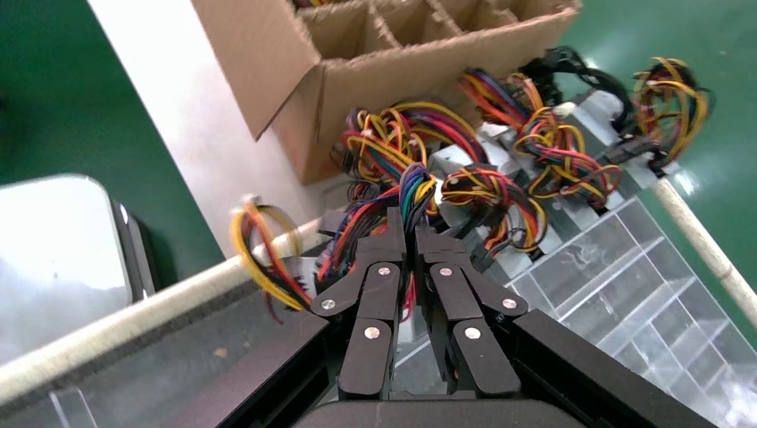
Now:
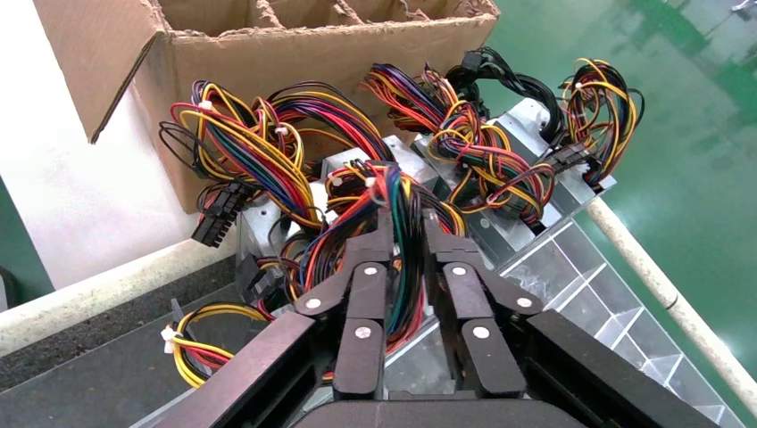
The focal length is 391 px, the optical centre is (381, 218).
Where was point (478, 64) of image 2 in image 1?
[557, 60]
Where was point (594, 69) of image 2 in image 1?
[665, 68]
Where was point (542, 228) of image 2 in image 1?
[605, 210]
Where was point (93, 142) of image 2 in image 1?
[256, 141]
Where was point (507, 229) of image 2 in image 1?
[575, 211]
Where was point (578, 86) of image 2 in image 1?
[650, 83]
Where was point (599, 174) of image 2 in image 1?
[662, 162]
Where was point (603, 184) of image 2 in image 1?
[665, 169]
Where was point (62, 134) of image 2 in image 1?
[205, 120]
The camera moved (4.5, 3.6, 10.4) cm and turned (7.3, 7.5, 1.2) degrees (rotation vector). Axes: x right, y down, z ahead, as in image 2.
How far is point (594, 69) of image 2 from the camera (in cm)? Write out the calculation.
Same point in image 1: (665, 68)
Lens distortion: small
Corrected for the turn = (665, 68) rotated by (-7.3, -7.5, -1.2) degrees = (582, 127)
Disparity in y = 127 - 69 = 58 px
Pixels from centre = 127 - 218 = -91 px
Depth = (focal length * move down - pixels from centre * move ahead) / disparity = (391 * 3.6 - (-91) * 10.4) / 58 = (1407.6 - (-946.4)) / 58 = 2354 / 58 = 40.6 cm
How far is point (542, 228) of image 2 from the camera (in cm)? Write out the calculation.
Same point in image 1: (605, 210)
Lens distortion: small
Corrected for the turn = (605, 210) rotated by (-7.3, -7.5, -1.2) degrees = (543, 255)
Disparity in y = 255 - 228 = 27 px
Pixels from centre = 255 - 218 = 37 px
Depth = (focal length * move down - pixels from centre * move ahead) / disparity = (391 * 3.6 - 37 * 10.4) / 27 = (1407.6 - 384.8) / 27 = 1022.8 / 27 = 37.9 cm
